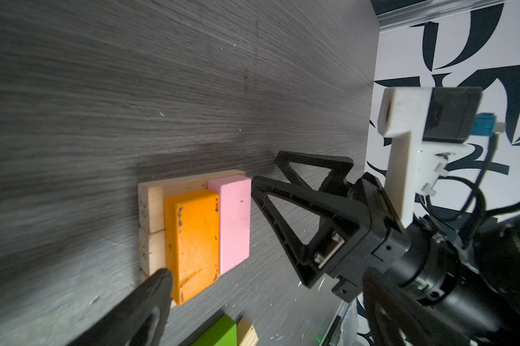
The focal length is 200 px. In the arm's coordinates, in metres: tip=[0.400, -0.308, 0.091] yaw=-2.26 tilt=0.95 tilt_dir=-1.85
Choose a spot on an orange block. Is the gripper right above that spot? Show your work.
Orange block: at (193, 243)
Where the gripper would land: (204, 249)
Error right in the image ~ -0.007 m
Error up in the image ~ 0.007 m
Image right, in the arm's axes = (cos(yaw), sin(yaw)) = (cos(-2.26), sin(-2.26)) = (-0.636, -0.772)
Image up, in the arm's axes = (-sin(yaw), cos(yaw)) = (0.772, -0.636)
Move = error right * image right + error up * image up = -0.007 * (-0.636, -0.772) + 0.007 * (0.772, -0.636) = (0.010, 0.001) m
New position = tip + move = (0.400, -0.308) + (0.010, 0.001) = (0.410, -0.307) m
Length of the move = sqrt(0.010**2 + 0.001**2) = 0.010 m
Lined up (within 0.02 m)? 0.010 < 0.02, so yes
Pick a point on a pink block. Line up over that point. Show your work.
Pink block: at (234, 219)
Where the gripper would land: (204, 249)
Error right in the image ~ 0.025 m
Error up in the image ~ 0.010 m
Image right, in the arm's axes = (cos(yaw), sin(yaw)) = (cos(-2.26), sin(-2.26)) = (-0.636, -0.772)
Image up, in the arm's axes = (-sin(yaw), cos(yaw)) = (0.772, -0.636)
Move = error right * image right + error up * image up = 0.025 * (-0.636, -0.772) + 0.010 * (0.772, -0.636) = (-0.008, -0.026) m
New position = tip + move = (0.400, -0.308) + (-0.008, -0.026) = (0.392, -0.334) m
Length of the move = sqrt((-0.008)**2 + (-0.026)**2) = 0.027 m
Lined up to begin with (within 0.02 m)? 0.027 >= 0.02, so no
